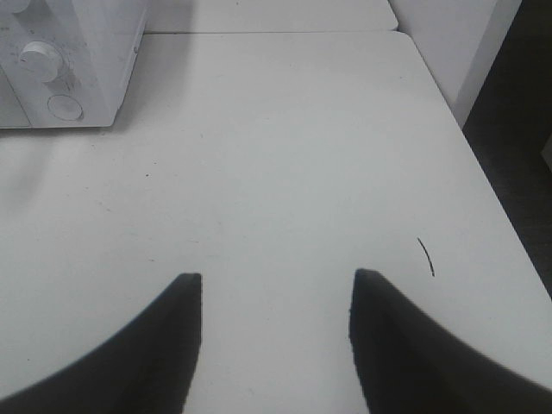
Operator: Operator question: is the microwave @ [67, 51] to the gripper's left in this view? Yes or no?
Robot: Yes
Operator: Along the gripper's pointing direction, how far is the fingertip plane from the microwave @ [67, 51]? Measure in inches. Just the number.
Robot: 13.8
